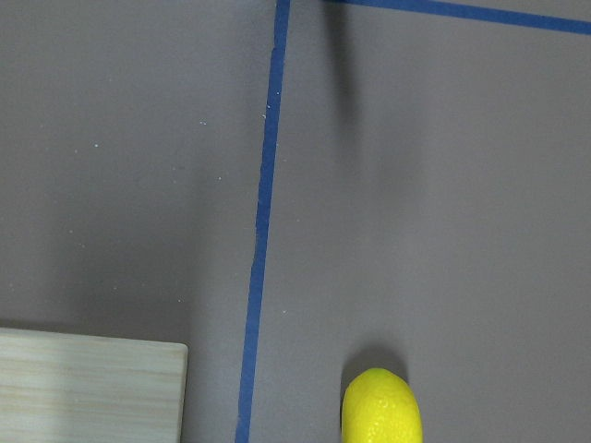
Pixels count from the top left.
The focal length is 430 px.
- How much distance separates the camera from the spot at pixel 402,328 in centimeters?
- 32.2 cm
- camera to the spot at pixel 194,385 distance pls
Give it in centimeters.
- 31.3 cm
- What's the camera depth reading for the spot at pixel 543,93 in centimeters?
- 32.8 cm
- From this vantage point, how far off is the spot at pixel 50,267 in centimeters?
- 30.8 cm
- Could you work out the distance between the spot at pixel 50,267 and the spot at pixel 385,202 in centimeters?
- 25.0 cm
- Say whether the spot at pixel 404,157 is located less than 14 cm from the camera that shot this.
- No
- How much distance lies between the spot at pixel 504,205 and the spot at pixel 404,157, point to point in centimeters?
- 8.7 cm
